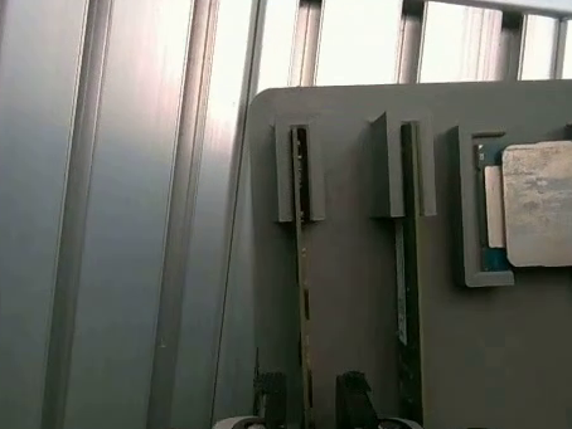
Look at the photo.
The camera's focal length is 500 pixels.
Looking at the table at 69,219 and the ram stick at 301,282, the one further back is the table.
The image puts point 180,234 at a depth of 18.9 centimeters.
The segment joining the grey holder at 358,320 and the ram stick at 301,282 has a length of 3.6 centimeters.
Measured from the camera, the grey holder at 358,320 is 18.2 centimeters away.
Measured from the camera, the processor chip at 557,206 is 17.3 centimeters away.
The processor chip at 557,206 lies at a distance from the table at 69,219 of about 17.8 centimeters.
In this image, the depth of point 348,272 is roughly 18.2 centimeters.
